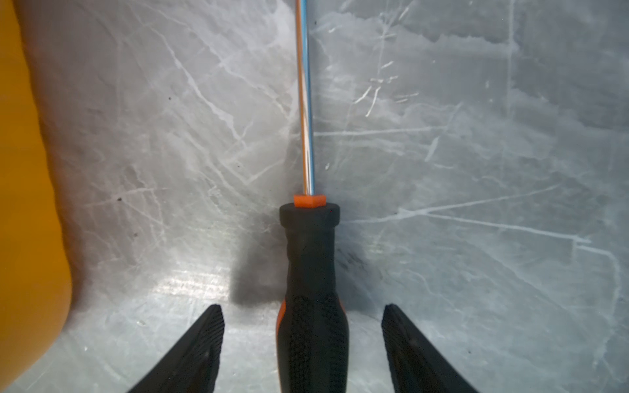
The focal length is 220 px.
| wrist-cam gripper alignment to the screwdriver near (311, 272) | 0.2 cm right, 2.3 cm up |
| the screwdriver near (311, 272) distance from lens | 8.5 cm |
